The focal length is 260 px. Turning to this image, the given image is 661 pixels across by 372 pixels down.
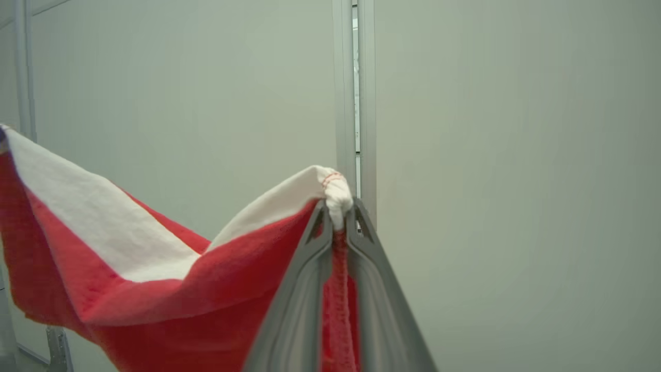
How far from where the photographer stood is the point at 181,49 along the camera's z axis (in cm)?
57.7

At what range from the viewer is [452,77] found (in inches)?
17.45

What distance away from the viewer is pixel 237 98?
1.803 ft

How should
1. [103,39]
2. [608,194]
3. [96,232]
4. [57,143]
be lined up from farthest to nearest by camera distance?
[57,143] > [103,39] > [608,194] > [96,232]

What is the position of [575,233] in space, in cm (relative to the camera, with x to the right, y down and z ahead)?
(40.3, 7.9, 40.9)

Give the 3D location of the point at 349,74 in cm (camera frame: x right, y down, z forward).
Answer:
(3.6, -21.4, 49.2)

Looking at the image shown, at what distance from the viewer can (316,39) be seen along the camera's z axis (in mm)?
499

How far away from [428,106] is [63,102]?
0.969m

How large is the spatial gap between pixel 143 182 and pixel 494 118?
784 mm

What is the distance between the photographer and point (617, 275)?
1.297 feet

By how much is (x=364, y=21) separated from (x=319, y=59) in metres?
0.108

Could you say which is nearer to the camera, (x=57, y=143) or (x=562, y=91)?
(x=562, y=91)

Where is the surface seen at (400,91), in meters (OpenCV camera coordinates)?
(0.129, -0.172, 0.469)

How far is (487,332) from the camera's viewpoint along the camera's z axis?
459 mm

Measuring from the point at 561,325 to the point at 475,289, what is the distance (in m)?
0.149

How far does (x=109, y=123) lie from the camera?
0.647m

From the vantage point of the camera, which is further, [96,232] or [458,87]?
[458,87]

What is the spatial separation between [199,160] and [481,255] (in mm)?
615

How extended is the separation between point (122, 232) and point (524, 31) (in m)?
0.594

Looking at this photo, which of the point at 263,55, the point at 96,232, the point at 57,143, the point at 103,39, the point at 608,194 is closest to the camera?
the point at 96,232

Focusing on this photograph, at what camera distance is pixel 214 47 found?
1.823 ft

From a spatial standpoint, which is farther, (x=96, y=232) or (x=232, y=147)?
(x=232, y=147)

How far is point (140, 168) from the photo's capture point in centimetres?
63.2
